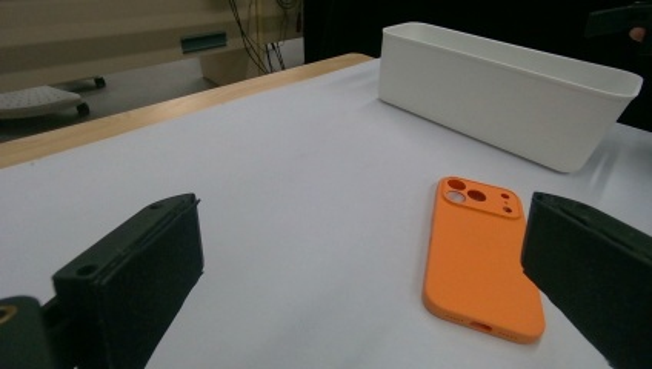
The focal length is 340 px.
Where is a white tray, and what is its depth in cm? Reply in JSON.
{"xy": [537, 102], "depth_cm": 34.1}
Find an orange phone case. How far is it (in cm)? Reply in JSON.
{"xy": [480, 294], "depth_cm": 21.9}
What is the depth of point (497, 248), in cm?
25.3
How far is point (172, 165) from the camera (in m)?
0.328
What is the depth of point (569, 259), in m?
0.072
